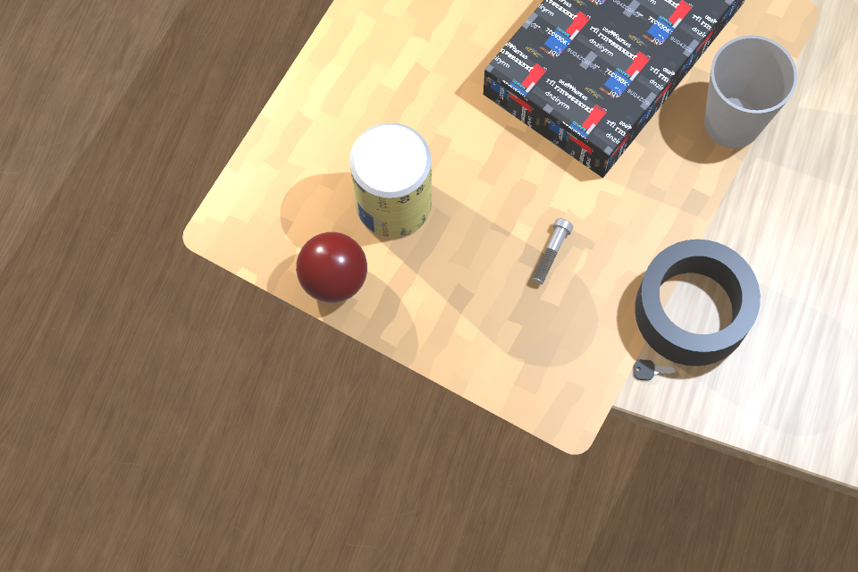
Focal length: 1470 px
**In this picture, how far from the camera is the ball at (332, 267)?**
about 134 cm

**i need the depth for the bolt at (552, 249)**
about 140 cm

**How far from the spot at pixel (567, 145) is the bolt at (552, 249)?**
about 11 cm

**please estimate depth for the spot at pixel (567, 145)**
about 143 cm

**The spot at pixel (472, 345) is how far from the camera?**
about 139 cm

